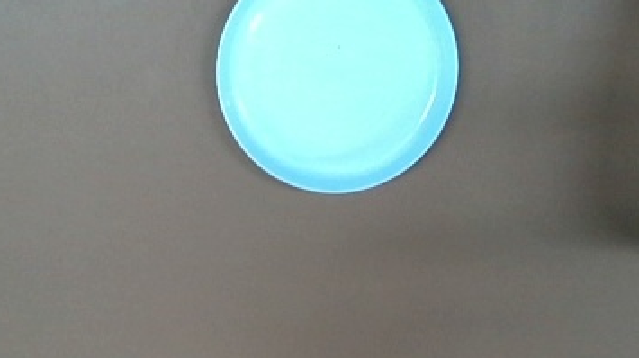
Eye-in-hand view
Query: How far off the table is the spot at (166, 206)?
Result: approx. 0.000 m
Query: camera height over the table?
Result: approx. 0.573 m
